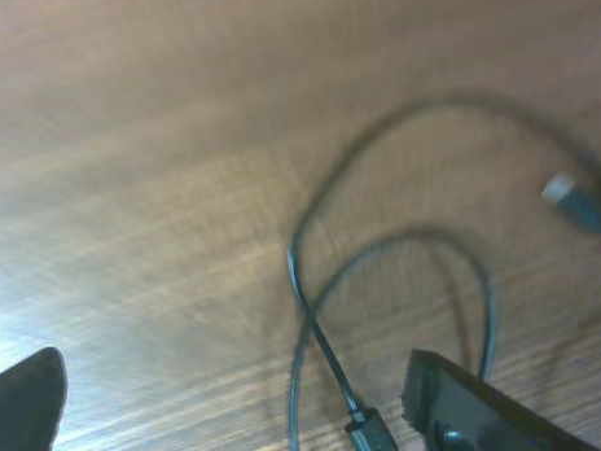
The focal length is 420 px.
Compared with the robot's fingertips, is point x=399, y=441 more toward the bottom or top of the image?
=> Point x=399, y=441 is closer to the bottom edge than the robot's fingertips.
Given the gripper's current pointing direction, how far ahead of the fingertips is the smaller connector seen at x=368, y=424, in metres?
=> I'd say 0.041 metres.
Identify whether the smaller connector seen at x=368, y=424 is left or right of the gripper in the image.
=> Right, no doubt.
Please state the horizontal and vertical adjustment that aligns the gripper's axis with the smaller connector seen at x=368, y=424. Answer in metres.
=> Move 0.048 metres to the right and 0.068 metres down.
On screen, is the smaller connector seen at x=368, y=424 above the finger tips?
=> No.
